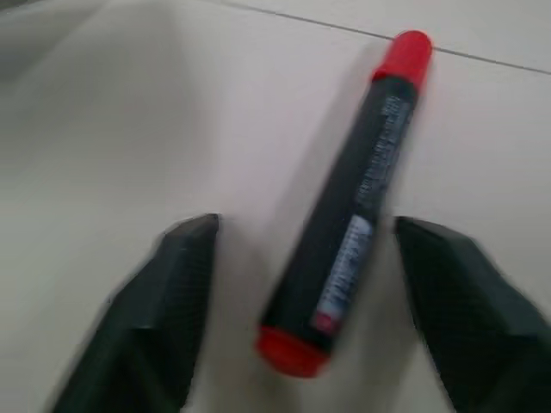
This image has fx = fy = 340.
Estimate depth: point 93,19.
16.0 cm.
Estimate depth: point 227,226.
10.3 cm.
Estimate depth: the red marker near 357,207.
9.0 cm.
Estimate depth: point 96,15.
16.1 cm.
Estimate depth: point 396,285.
9.5 cm.
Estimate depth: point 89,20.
16.0 cm.
